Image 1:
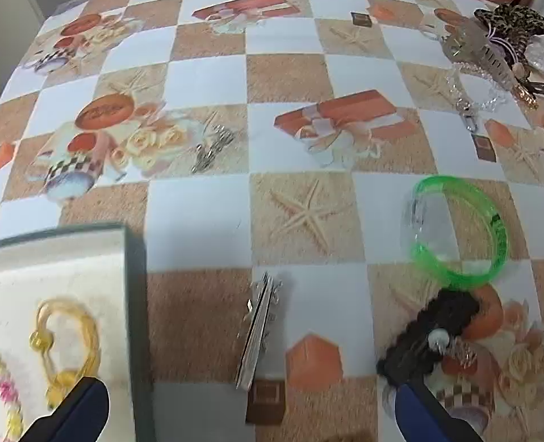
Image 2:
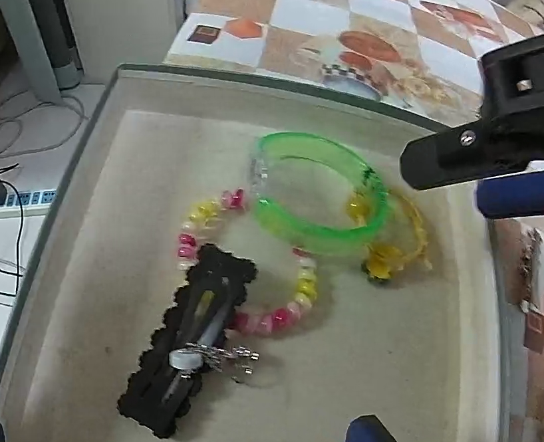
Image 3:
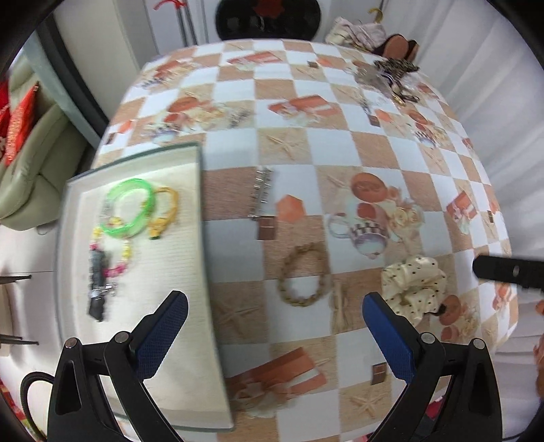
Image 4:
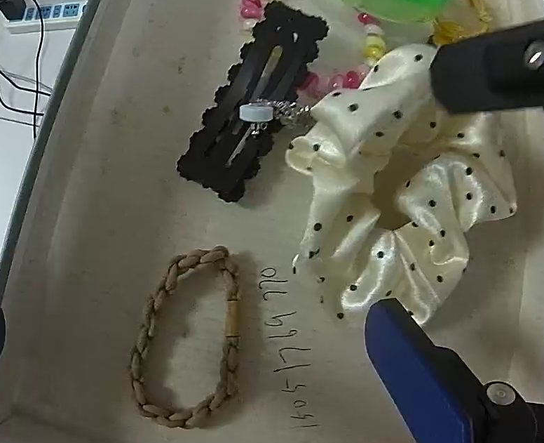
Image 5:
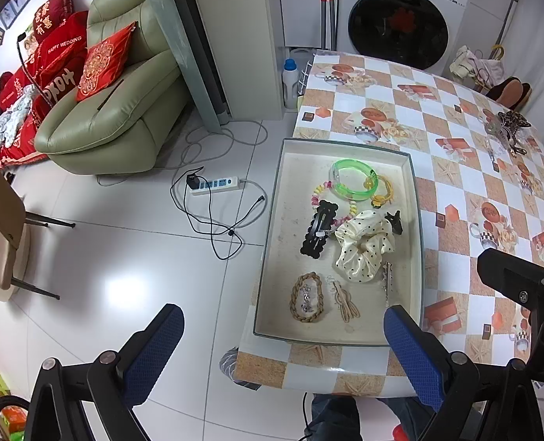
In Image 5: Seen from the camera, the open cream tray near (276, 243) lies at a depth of 335 mm.
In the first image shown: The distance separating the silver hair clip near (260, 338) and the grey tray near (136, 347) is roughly 65 mm.
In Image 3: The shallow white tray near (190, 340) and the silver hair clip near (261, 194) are 169 mm apart.
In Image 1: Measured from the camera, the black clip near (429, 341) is 169 mm away.
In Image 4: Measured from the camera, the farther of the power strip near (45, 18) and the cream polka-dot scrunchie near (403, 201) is the power strip.
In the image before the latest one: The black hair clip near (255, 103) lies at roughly 156 mm from the camera.
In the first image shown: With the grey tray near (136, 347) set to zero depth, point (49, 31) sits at 172 mm.
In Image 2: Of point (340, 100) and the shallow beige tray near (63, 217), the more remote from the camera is point (340, 100).
